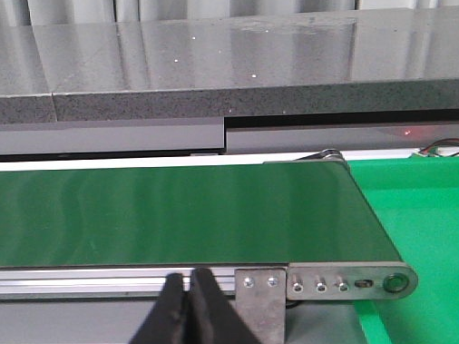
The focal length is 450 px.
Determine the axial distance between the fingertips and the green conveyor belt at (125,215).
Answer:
22.9 cm ahead.
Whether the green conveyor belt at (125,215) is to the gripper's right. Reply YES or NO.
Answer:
NO
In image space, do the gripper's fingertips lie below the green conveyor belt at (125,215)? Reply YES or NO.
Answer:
YES.
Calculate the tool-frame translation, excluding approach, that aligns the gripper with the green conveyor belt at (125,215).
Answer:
The gripper should go 5.3 cm left and 8.0 cm down.
